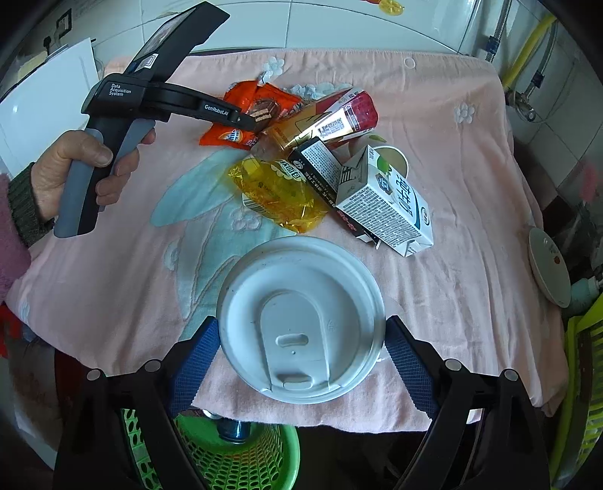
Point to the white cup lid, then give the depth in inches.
(302, 320), 4.1 inches
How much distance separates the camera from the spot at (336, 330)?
4.1 inches
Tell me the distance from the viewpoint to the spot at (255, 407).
5.7 inches
